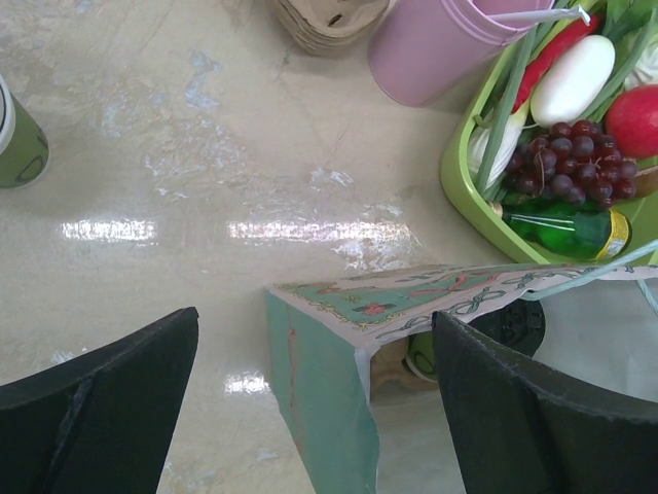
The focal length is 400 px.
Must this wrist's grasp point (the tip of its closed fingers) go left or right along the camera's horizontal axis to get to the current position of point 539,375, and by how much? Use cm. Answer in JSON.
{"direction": "right", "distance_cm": 5.2}

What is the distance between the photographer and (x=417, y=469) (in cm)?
41.7

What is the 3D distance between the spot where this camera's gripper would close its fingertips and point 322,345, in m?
0.060

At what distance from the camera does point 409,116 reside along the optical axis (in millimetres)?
454

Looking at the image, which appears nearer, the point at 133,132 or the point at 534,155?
the point at 133,132

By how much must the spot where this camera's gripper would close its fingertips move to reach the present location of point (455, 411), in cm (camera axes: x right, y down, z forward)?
(4.4, 2.3, -3.0)

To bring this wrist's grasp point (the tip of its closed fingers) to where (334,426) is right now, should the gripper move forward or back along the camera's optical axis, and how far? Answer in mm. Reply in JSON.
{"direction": "forward", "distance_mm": 47}

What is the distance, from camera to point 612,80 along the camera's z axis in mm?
447

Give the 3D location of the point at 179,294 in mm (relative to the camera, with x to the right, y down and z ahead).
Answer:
(-146, 42, 373)

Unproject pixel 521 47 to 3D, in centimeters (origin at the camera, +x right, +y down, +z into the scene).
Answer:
(18.1, -19.6, 38.5)

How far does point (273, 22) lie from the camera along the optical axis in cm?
41.2

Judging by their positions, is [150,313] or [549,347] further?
[150,313]

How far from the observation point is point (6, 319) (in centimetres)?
33.3

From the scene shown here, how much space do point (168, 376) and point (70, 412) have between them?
4.4cm

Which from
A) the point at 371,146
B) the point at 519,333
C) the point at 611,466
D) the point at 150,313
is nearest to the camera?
the point at 611,466

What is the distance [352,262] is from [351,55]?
226 millimetres

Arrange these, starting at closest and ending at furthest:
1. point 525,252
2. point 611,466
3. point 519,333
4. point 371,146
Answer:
point 611,466, point 519,333, point 525,252, point 371,146

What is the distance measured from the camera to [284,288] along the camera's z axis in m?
0.369

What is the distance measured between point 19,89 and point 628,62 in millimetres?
616

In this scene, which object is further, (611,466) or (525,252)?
(525,252)

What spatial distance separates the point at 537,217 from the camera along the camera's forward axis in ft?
1.440

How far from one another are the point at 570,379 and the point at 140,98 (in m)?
0.406

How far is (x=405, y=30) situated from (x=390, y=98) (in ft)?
0.286

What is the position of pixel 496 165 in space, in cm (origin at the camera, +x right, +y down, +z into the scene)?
(16.2, -8.6, 40.3)

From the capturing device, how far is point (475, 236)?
0.472m

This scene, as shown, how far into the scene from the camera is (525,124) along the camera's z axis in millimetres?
451

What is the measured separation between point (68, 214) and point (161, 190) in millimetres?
80
